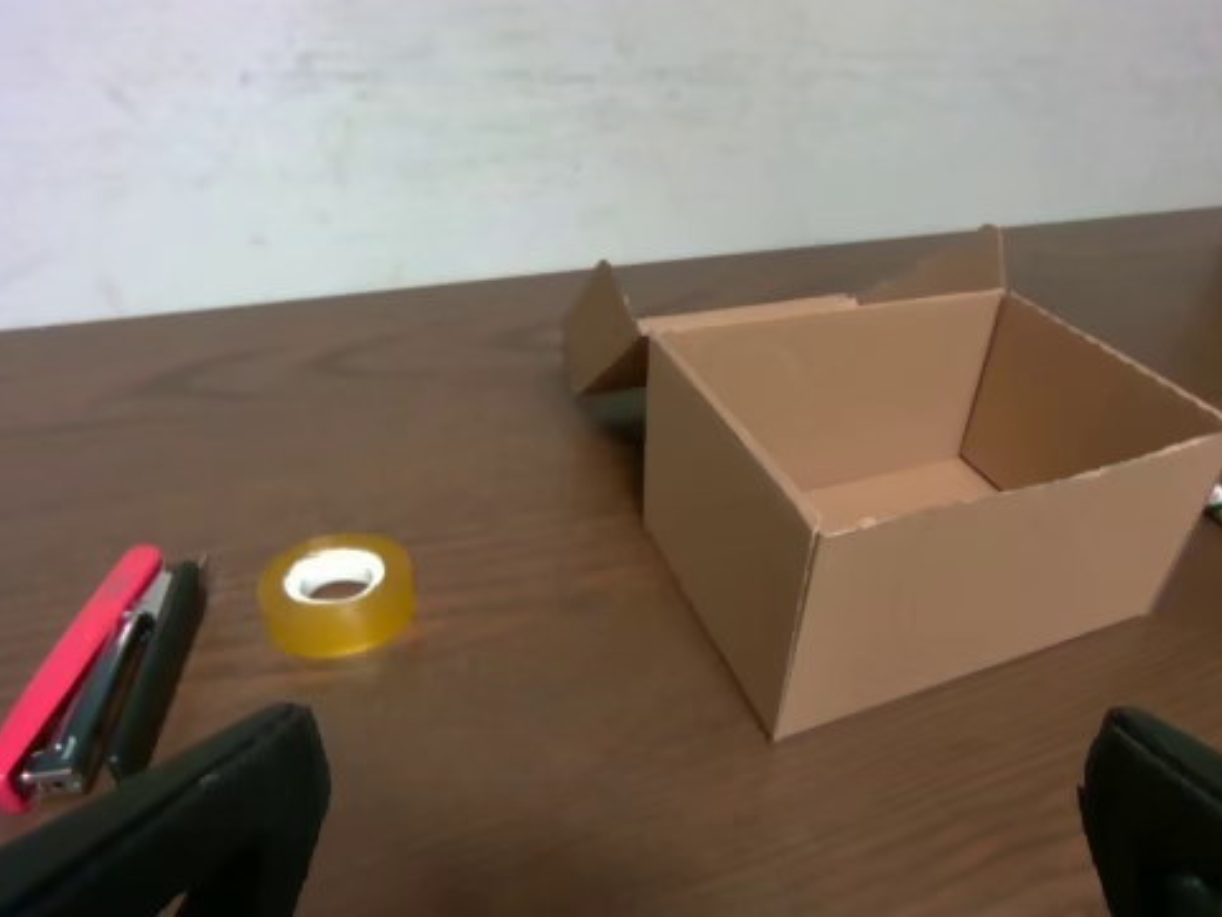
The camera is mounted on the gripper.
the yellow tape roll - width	6cm.
